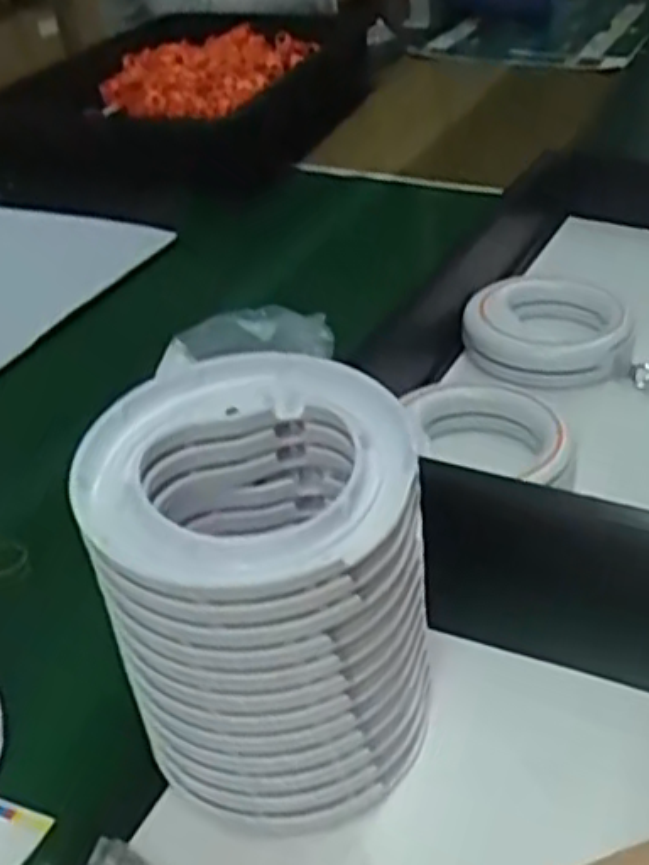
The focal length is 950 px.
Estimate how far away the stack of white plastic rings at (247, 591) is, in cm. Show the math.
Edges: (259, 350), (262, 825)
True size ≈ 21.3 cm
Size in pixels = sqrt((262 - 259)^2 + (825 - 350)^2) = 475 px
Distance from the camera = focal length * true size / size in pixels = 950 * 21.3 / 475 = 42.6 cm
